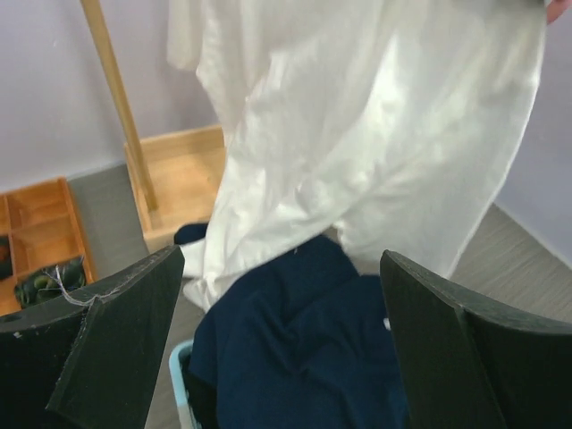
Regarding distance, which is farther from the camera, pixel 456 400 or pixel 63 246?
pixel 63 246

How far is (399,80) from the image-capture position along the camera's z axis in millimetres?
265

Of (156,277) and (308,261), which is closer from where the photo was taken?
(156,277)

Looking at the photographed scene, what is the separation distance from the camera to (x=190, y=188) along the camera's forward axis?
66.1 cm

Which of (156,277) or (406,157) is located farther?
(406,157)

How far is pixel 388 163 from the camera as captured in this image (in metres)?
0.29

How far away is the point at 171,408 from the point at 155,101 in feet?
1.72

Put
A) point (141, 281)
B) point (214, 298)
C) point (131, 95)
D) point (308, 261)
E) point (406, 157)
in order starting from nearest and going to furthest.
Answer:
point (141, 281)
point (406, 157)
point (308, 261)
point (214, 298)
point (131, 95)

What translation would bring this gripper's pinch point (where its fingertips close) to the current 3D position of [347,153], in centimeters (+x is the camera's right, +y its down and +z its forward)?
(5.3, -6.9, 14.0)

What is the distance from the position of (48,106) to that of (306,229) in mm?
504

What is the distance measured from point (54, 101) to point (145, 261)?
1.922ft

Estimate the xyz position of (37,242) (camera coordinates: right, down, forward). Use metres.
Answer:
(-0.397, 0.042, 0.552)

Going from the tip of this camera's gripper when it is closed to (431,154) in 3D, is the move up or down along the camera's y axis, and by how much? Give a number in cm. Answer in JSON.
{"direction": "up", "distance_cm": 6.6}

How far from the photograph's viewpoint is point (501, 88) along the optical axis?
8.79 inches

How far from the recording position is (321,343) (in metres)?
0.33

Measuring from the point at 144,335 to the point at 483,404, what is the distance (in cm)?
9.4

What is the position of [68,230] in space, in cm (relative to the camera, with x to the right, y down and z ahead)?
(-35.4, 2.3, 56.5)

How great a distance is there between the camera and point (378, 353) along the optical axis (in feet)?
1.10

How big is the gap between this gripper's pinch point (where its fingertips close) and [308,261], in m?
0.23

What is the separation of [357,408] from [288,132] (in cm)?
27.3

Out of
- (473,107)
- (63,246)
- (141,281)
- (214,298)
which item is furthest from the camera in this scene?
(63,246)

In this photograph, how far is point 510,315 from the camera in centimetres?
8.0

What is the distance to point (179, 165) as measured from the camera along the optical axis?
695 millimetres

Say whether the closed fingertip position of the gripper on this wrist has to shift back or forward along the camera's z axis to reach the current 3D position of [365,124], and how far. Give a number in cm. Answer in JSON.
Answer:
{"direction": "forward", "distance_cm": 12.8}

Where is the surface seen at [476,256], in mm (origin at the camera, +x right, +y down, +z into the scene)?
(348, 75, 634)

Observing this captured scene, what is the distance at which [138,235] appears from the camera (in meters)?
0.59

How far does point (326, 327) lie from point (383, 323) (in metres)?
0.06
